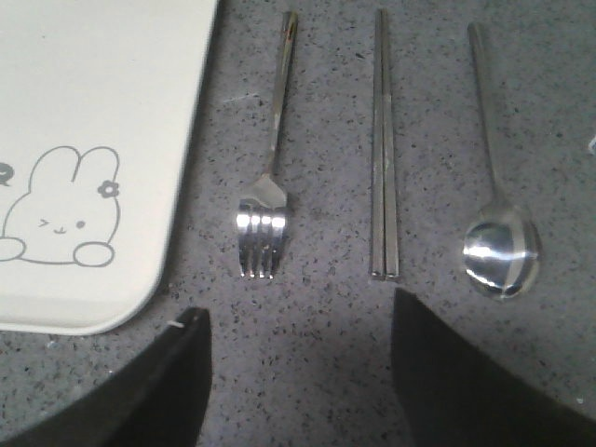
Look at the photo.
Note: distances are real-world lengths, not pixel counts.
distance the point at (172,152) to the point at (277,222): 75 mm.
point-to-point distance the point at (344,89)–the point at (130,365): 228 mm.
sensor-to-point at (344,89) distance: 280 mm.
